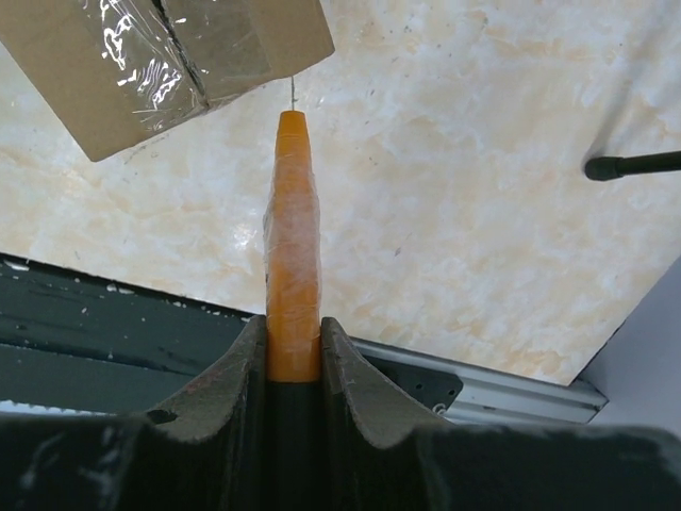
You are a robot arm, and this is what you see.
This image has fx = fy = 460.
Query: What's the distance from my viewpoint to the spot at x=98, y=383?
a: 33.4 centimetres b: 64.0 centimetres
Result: a
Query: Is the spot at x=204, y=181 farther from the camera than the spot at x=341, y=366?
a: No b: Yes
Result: b
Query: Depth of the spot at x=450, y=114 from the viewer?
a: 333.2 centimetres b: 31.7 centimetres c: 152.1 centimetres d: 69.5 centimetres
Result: b
